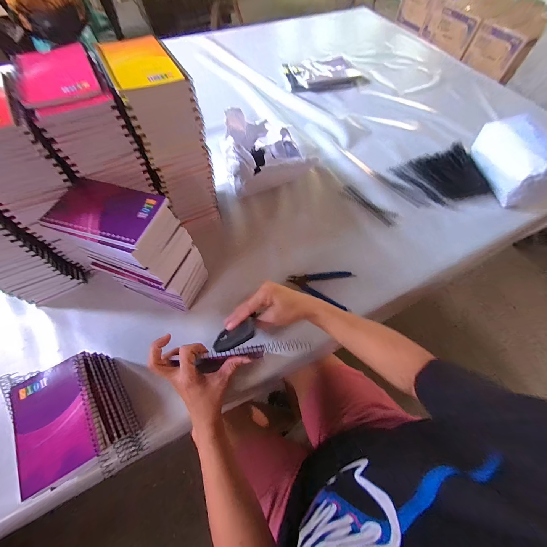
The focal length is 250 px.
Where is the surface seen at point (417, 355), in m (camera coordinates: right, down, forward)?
(0.203, 0.116, 0.351)

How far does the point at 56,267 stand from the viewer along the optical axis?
1.365 feet

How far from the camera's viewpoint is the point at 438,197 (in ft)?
1.985

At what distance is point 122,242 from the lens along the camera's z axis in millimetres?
291

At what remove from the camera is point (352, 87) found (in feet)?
2.722

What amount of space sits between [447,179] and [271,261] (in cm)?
48.8

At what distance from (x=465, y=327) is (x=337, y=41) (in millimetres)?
1539

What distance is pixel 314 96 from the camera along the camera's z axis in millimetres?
805

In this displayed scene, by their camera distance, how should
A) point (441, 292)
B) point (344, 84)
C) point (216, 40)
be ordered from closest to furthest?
point (344, 84)
point (216, 40)
point (441, 292)

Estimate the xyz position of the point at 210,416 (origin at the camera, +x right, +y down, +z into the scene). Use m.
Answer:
(-0.085, 0.194, 0.337)

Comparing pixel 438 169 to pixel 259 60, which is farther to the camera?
pixel 259 60

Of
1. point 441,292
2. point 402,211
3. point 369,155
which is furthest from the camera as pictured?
point 441,292

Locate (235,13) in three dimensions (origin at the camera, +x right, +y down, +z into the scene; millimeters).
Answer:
(-285, -1968, 1886)

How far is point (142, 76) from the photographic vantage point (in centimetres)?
30.2

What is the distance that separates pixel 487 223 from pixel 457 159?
18.3 centimetres

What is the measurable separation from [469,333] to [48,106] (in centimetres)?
171.5

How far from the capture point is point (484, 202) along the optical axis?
601 mm

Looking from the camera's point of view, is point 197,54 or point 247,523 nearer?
point 247,523

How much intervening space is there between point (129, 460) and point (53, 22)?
1979mm

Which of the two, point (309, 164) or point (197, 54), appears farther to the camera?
point (197, 54)

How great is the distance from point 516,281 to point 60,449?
1.963m

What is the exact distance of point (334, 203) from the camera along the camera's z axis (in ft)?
1.911

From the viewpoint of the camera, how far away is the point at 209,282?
480 mm
